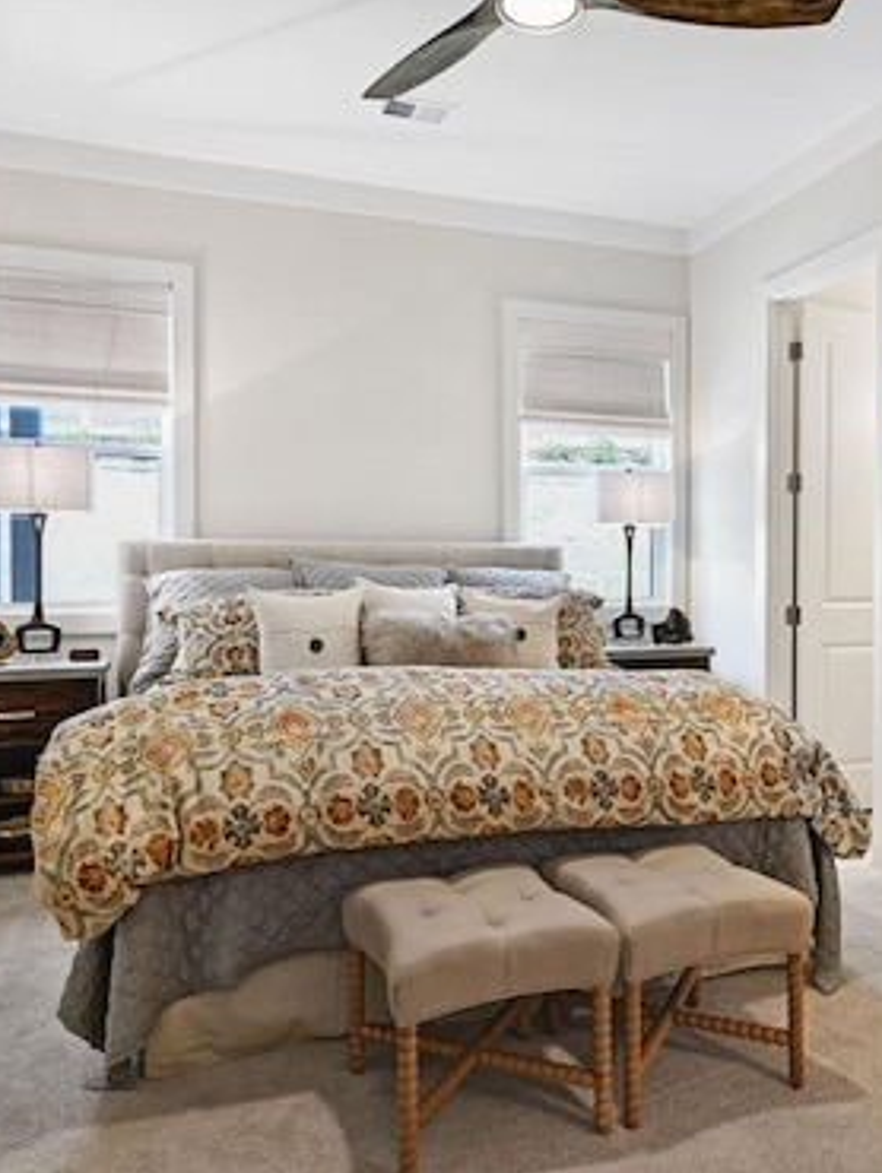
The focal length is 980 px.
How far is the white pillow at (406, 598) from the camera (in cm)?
360.7
